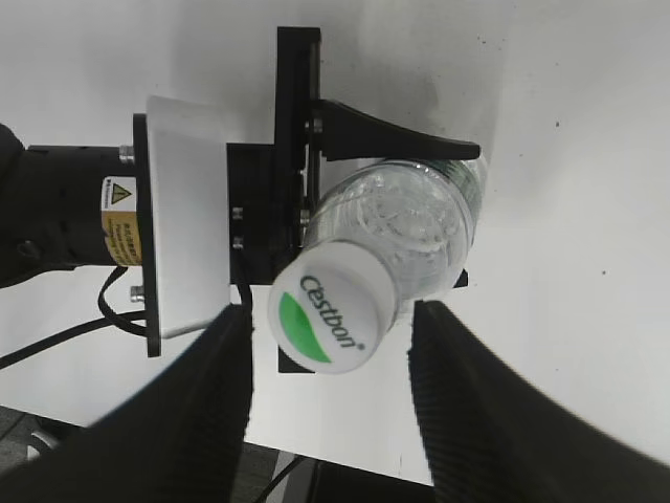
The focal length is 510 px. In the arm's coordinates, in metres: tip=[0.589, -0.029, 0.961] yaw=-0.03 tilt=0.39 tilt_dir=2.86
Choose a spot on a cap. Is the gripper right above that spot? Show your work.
Cap: at (332, 306)
Spot straight below the gripper: (337, 332)
Gap right in the image ~ -0.001 m
Gap up in the image ~ 0.006 m
Image right, in the arm's axes = (cos(yaw), sin(yaw)) = (cos(-0.03), sin(-0.03)) = (1.000, -0.030)
Image up, in the arm's axes = (-sin(yaw), cos(yaw)) = (0.030, 1.000)
Move = gap right * image right + gap up * image up = -0.001 * (1.000, -0.030) + 0.006 * (0.030, 1.000) = (-0.001, 0.006) m
New position = tip + move = (0.589, -0.029) + (-0.001, 0.006) = (0.588, -0.023) m
Length of the move = sqrt((-0.001)**2 + 0.006**2) = 0.006 m
Lined up (within 0.02 m)? 0.006 < 0.02, so yes
